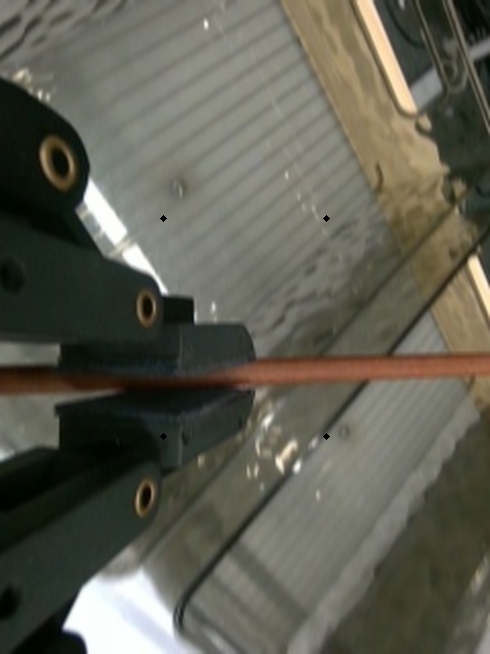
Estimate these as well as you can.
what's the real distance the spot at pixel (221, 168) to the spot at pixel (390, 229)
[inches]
3.7 inches.
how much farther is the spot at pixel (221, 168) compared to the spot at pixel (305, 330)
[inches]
1.2 inches.
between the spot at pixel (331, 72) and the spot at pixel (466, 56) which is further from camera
The spot at pixel (331, 72).
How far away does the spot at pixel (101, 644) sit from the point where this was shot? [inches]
8.2 inches.
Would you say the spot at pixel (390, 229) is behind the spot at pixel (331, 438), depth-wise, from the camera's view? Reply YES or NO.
NO.
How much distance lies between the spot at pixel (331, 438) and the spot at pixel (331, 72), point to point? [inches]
8.5 inches.
